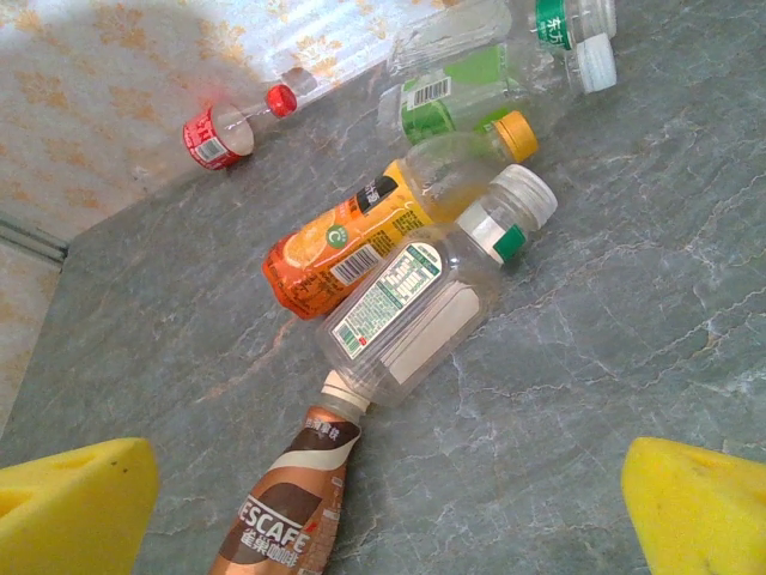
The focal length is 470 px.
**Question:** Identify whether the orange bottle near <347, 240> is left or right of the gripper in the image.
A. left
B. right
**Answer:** A

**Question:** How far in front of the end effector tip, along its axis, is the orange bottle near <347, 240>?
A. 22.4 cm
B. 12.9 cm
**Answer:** A

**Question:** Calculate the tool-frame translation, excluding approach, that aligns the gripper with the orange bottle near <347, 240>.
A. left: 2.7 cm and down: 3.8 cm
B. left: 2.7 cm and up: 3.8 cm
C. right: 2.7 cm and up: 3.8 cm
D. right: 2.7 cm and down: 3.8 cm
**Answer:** A

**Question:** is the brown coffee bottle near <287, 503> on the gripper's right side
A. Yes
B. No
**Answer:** B

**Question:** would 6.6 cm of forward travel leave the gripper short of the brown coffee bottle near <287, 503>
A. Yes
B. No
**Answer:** A

